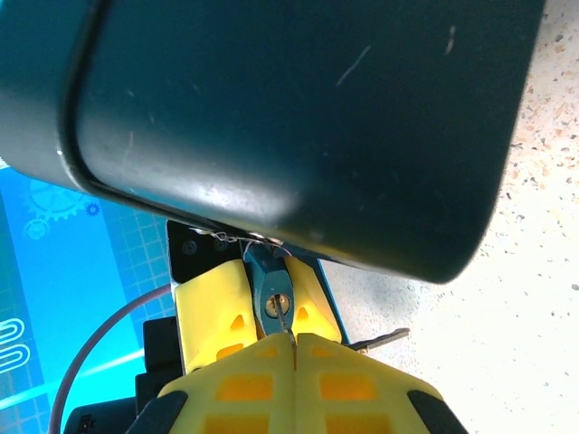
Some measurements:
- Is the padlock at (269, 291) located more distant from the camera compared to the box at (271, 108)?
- yes
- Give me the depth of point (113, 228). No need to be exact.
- It's 77 cm away.
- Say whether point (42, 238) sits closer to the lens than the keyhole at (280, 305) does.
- no
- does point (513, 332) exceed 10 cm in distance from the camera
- yes
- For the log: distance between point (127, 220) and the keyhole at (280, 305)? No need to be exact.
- 75 cm or so.
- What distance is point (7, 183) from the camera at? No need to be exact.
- I'd estimate 77 cm.
